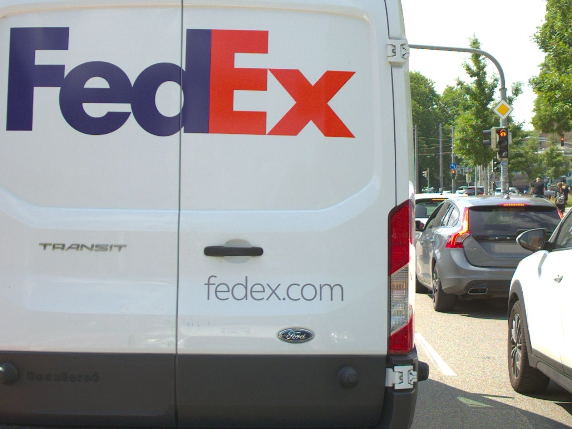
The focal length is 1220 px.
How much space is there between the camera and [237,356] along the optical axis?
4849 millimetres

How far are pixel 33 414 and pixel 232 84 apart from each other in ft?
5.04

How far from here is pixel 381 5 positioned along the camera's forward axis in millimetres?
5017

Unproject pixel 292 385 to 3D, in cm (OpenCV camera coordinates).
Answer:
(3, 68, 488)

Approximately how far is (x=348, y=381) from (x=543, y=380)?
4456 millimetres

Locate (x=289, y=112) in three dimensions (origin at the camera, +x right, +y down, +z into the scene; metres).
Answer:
(0.01, -0.41, 4.96)

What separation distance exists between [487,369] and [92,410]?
6359 millimetres

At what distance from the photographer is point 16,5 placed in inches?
199

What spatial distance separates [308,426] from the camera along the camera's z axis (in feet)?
15.9

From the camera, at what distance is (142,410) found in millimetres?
4872

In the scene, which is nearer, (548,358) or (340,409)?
(340,409)

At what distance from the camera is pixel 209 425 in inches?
192

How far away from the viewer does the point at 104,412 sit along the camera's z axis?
4889mm

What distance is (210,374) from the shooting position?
485 cm

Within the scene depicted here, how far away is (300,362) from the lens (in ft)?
16.0

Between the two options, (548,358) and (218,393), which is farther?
(548,358)

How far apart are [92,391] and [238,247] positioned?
0.83 metres

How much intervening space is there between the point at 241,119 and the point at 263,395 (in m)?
1.10

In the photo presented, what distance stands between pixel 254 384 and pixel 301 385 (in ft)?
0.62

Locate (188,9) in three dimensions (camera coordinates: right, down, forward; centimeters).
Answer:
(-40, -83, 498)
